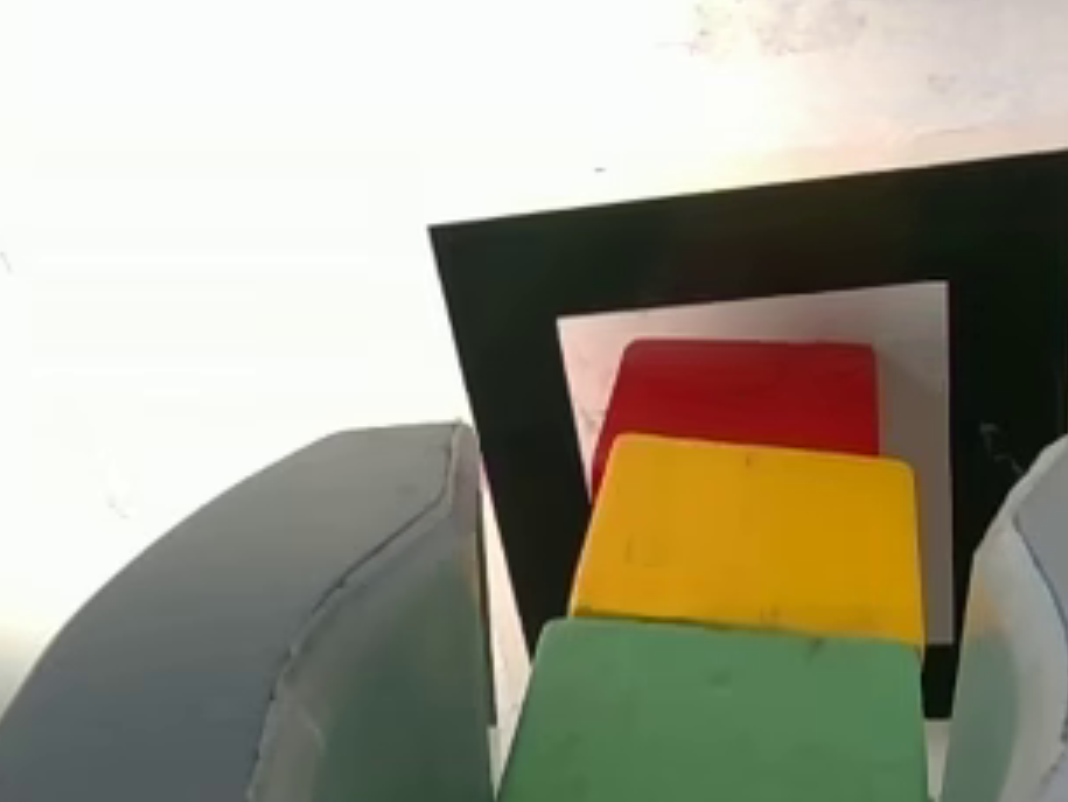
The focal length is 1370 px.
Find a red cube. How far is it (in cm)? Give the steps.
Pixel: (684, 386)
Edges: (608, 417), (878, 380)
Size in pixels = √((878 − 608)² + (417 − 380)²) = 273 px
Real size ≈ 4.1 cm
Distance = focal length × real size / size in pixels = 1370 × 4.1 / 273 = 20.6 cm
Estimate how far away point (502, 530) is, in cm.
25.2
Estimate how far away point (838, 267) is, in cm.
21.0
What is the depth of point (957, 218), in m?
0.201
